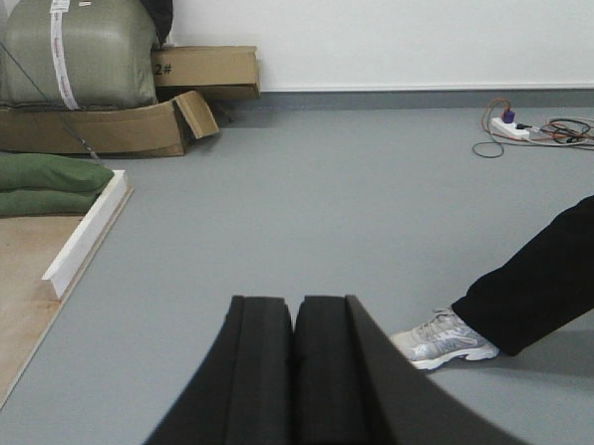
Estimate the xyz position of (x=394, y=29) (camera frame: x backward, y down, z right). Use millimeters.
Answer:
(-2391, -945, 473)

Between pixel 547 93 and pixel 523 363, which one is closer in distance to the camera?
pixel 523 363

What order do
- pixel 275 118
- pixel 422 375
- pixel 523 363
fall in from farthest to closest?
1. pixel 275 118
2. pixel 523 363
3. pixel 422 375

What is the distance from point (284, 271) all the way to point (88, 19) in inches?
52.93

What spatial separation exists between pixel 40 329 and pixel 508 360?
121.1 cm

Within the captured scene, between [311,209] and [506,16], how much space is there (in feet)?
4.676

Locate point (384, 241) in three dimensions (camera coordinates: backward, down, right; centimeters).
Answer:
(-166.1, 6.3, 29.1)

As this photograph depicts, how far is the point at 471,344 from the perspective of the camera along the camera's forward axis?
1.210 meters

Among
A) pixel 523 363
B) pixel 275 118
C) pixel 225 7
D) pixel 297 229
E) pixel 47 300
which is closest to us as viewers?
pixel 523 363

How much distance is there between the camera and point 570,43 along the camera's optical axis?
7.932 feet

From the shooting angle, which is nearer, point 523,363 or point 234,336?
point 234,336

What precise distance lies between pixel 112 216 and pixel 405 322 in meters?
1.090

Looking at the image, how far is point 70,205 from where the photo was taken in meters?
1.762

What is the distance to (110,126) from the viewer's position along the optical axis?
208.5 centimetres

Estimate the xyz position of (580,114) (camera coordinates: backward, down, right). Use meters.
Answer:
(-2.521, -0.547, 1.435)

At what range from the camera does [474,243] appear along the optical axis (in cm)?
164.9

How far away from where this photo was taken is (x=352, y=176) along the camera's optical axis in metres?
2.030

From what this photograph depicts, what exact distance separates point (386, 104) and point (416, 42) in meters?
0.340

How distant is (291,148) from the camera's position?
7.423 ft

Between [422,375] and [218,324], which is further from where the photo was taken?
[218,324]

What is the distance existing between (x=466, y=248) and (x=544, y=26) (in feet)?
4.664

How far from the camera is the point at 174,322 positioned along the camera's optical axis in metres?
1.371

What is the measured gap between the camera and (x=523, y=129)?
7.632 feet
